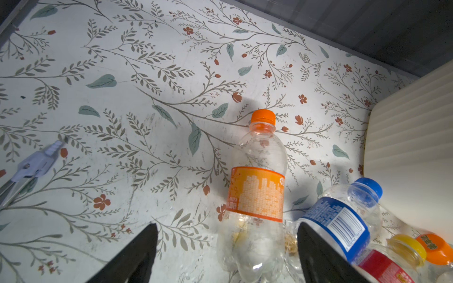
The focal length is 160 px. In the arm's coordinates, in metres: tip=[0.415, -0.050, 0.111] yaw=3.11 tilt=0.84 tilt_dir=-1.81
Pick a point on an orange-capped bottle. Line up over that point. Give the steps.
Orange-capped bottle: pixel (253, 174)
Spot straight below the gripper: (206, 219)
Error right in the image ~ 0.038 m
Error up in the image ~ 0.041 m
Image right, in the arm's axes = (cos(yaw), sin(yaw)) = (cos(3.11), sin(3.11)) = (-1.000, 0.032)
Image up, in the arm's axes = (-sin(yaw), cos(yaw)) = (-0.032, -1.000)
Move = error right * image right + error up * image up = 0.038 * (-1.000, 0.032) + 0.041 * (-0.032, -1.000) = (-0.039, -0.040) m
Goal = tip + move = (0.415, -0.050) + (-0.039, -0.040) = (0.376, -0.090) m
Distance to move = sqrt((-0.039)**2 + (-0.040)**2) = 0.056 m
Lined up already (within 0.02 m)? 0.056 >= 0.02, so no
